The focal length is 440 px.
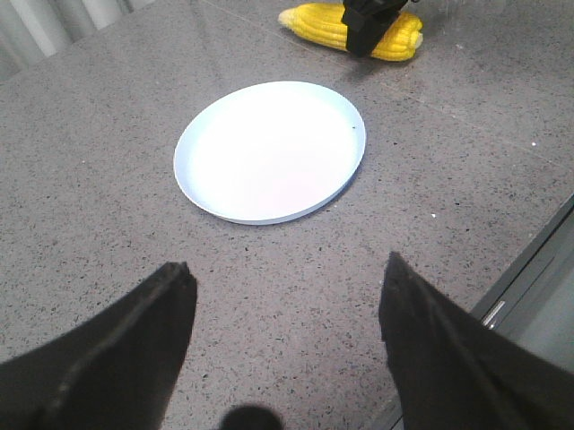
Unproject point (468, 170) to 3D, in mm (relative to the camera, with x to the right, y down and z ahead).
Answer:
(155, -21, 380)

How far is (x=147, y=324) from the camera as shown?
3.50 inches

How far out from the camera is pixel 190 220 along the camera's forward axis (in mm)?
393

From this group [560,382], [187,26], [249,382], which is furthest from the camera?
[187,26]

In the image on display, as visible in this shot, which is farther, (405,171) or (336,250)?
(405,171)

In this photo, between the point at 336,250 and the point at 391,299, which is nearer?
the point at 391,299

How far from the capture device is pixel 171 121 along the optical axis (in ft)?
1.607

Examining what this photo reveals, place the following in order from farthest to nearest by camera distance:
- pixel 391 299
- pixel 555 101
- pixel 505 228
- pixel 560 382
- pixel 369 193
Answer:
pixel 555 101
pixel 369 193
pixel 505 228
pixel 391 299
pixel 560 382

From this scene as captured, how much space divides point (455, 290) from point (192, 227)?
22.0 centimetres

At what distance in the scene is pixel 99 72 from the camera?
58.1 cm

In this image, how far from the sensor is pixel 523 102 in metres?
0.421

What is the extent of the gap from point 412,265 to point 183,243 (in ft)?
0.622

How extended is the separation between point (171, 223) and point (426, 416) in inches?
13.09

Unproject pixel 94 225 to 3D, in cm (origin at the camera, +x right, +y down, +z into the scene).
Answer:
(-17.8, 2.8, 40.8)

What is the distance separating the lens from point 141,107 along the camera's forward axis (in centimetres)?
51.5

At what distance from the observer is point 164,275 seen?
0.103 metres

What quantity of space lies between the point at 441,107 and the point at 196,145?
24.5 centimetres

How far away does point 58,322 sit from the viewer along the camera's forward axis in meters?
0.350

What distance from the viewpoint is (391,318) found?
11.2 centimetres

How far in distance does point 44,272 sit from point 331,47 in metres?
0.384

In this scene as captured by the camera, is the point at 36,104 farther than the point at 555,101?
Yes

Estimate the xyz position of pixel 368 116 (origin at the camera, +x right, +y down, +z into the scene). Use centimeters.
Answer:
(8.1, -7.9, 44.3)

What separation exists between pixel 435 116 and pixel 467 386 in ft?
1.266
